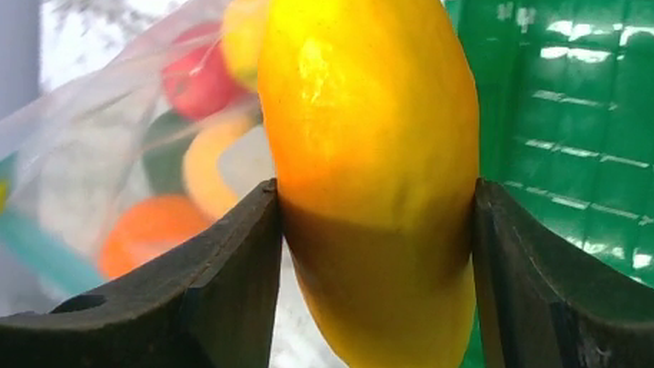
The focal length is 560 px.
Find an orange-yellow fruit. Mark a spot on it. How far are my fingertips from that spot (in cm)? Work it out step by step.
Where the fingertips would meet: at (388, 193), depth: about 14.9 cm
Orange-yellow fruit: at (362, 116), depth: about 11.2 cm
Forward = object depth - fingertip depth = 11.2 - 14.9 = -3.7 cm
Right of the fingertips: about -0.4 cm
Down from the fingertips: about -2.0 cm
Distance = sqrt(forward^2 + right^2 + down^2) = sqrt((-3.7)^2 + (-0.4)^2 + (-2.0)^2) = 4.2 cm
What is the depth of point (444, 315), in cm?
13.6
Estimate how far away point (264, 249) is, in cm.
10.4
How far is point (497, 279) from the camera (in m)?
0.101
